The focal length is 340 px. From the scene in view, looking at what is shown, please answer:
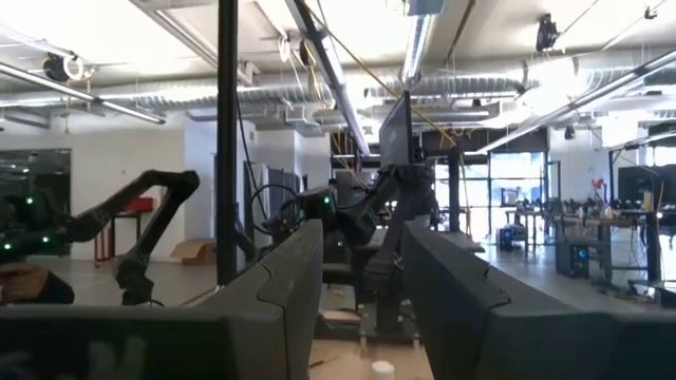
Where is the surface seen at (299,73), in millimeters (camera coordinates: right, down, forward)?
(-450, -1501, 4320)

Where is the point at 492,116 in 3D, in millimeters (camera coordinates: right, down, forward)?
(2364, -1132, 5107)

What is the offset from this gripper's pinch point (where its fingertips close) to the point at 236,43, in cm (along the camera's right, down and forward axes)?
(-23.3, -35.2, 65.6)

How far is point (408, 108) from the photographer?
111.7 cm

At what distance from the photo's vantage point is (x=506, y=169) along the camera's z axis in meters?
5.206

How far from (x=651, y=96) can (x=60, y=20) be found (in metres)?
7.157

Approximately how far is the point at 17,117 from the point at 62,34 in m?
2.682

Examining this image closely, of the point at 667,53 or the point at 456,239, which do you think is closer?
the point at 456,239

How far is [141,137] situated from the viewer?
17.935 feet

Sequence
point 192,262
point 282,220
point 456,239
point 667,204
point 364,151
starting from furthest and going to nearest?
point 364,151
point 192,262
point 667,204
point 456,239
point 282,220

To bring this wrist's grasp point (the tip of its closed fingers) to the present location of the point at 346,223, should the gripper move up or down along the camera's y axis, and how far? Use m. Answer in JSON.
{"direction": "down", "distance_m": 0.039}

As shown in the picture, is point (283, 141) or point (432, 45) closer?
point (432, 45)

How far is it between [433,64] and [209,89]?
9.641 feet

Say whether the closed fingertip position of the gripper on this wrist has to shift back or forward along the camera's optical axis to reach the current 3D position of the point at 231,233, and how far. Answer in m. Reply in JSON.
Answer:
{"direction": "forward", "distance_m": 0.653}

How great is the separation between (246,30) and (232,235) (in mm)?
3633

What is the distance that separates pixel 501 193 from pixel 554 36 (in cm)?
232.6

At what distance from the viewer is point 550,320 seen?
0.147 ft

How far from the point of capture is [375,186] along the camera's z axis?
28.75 inches

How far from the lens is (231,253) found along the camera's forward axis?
29.99 inches

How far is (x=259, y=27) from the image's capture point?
3.722 metres

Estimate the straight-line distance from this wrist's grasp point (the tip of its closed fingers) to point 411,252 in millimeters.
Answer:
17

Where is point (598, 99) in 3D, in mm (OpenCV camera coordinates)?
(3345, -1174, 4301)

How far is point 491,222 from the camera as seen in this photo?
517.3 centimetres

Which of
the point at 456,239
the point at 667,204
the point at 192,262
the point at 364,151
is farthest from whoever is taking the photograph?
the point at 364,151

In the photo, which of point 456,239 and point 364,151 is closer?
point 456,239

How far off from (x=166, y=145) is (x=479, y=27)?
15.457ft

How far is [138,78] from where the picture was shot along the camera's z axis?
4.747 meters
